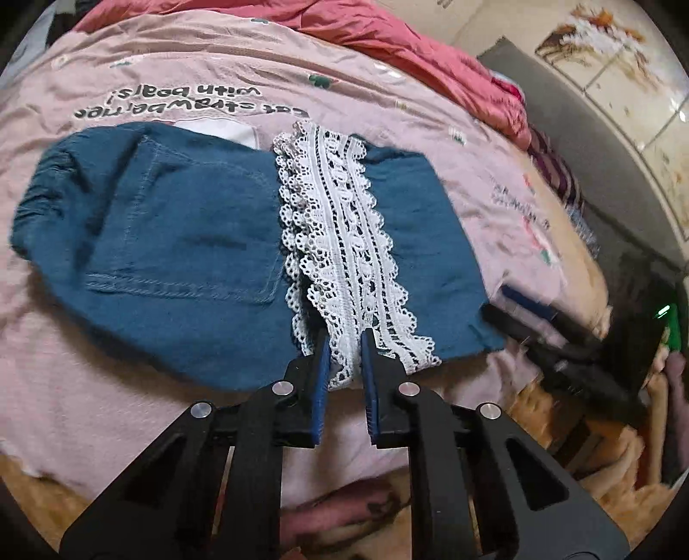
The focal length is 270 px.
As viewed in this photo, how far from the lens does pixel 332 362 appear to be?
0.12 m

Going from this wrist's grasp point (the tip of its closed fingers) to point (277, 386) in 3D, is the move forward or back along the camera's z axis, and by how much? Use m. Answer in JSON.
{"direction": "back", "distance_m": 0.053}

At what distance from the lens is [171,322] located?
0.325ft

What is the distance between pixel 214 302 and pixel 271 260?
0.04 meters

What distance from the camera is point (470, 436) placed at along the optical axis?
6.1 cm

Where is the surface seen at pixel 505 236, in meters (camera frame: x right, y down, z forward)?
(0.244, -0.059, 0.344)

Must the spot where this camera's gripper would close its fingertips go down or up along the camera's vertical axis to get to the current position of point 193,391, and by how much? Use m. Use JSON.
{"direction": "down", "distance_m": 0.025}

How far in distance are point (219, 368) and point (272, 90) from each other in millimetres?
300

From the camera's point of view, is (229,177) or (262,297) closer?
(262,297)

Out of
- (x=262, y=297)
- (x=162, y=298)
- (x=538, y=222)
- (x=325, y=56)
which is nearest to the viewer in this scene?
(x=162, y=298)

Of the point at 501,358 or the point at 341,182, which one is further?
the point at 501,358

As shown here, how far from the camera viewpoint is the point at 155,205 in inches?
4.45

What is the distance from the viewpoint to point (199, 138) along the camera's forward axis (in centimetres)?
15.6

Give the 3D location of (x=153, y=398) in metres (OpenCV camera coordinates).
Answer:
(-0.098, 0.064, 0.100)

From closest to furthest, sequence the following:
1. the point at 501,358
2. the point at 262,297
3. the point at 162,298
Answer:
the point at 162,298 → the point at 262,297 → the point at 501,358

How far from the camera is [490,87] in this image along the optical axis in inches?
31.79

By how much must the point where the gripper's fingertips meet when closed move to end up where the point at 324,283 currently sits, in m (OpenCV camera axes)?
(-0.010, -0.031, 0.015)

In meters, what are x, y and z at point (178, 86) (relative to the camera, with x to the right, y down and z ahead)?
(-0.181, -0.207, 0.191)

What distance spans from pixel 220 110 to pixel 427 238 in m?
0.23

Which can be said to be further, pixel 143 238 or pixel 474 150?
pixel 474 150

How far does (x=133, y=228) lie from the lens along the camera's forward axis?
0.330ft

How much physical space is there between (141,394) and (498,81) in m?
2.00

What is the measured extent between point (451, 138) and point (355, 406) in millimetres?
490

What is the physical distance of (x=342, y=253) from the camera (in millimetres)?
160

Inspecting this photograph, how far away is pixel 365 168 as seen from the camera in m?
0.22

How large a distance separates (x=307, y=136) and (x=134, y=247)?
0.15m

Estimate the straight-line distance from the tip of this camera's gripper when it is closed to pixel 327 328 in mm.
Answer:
12
